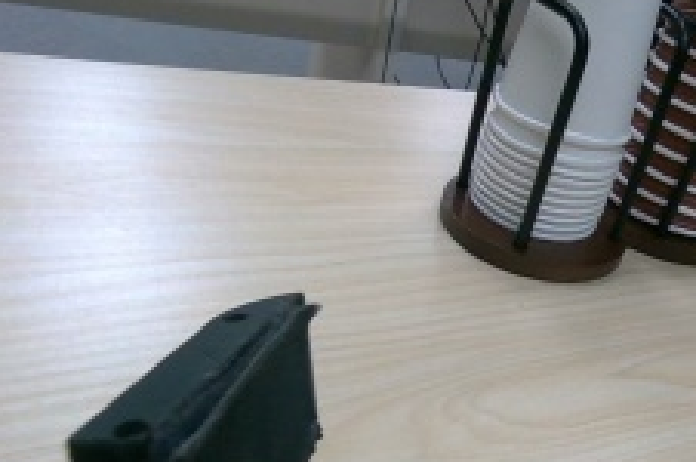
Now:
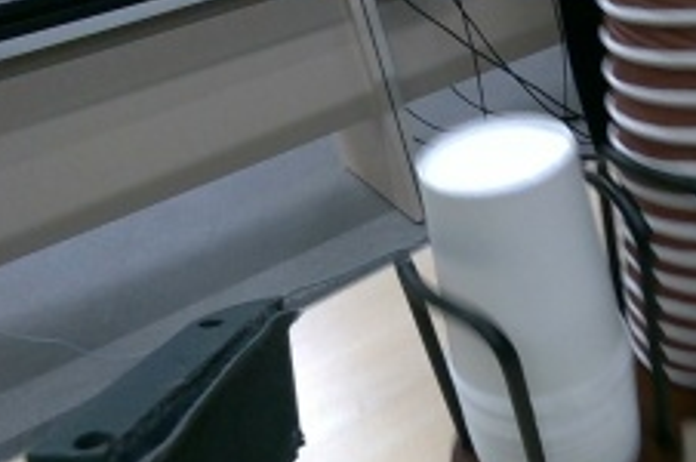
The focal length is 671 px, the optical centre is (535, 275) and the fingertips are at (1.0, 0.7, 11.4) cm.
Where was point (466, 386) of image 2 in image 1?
[501, 98]
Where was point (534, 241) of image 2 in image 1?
out of view
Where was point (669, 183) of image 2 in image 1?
out of view
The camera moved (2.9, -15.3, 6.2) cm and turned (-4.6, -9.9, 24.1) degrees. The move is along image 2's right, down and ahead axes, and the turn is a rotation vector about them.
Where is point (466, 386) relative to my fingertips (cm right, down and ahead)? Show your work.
Same point in image 1: (501, 98)
Lens distortion: small
With the camera's turn undone = (501, 98) rotated by (4.6, 9.9, -24.1) degrees = (532, 47)
Parallax in y = 47 - 386 = -339 px
Pixels from centre = 47 - 275 = -228 px
Depth = (focal length * move down - pixels from centre * move ahead) / parallax = (671 * (-15.3) - (-228) * 6.2) / (-339) = (-10266.3 - (-1413.6)) / (-339) = -8852.7 / (-339) = 26.1 cm
Right of the camera = (x - centre x) * depth / focal length = (466 - 535) * 26.1 / 671 = -2.7 cm
Down from the camera = (y - centre y) * depth / focal length = (386 - 275) * 26.1 / 671 = 4.3 cm
Offset = (right, down, depth) - fingertips = (-2.7, 4.3, 26.1) - (1.0, 0.7, 11.4) = (-3.7, 3.6, 14.7) cm
If I closed now, would that point be between the fingertips? no
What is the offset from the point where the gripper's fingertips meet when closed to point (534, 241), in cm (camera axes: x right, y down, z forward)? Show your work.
Same point in image 1: out of view, so can't triangulate
Estimated depth: about 21.7 cm
Right of the camera = (x - centre x) * depth / focal length = (534 - 535) * 21.7 / 671 = 0.0 cm
Down from the camera = (y - centre y) * depth / focal length = (241 - 275) * 21.7 / 671 = -1.1 cm
Offset = (right, down, depth) - fingertips = (0.0, -1.1, 21.7) - (1.0, 0.7, 11.4) = (-1.0, -1.8, 10.3) cm
If I closed now, would that point be between the fingertips? no
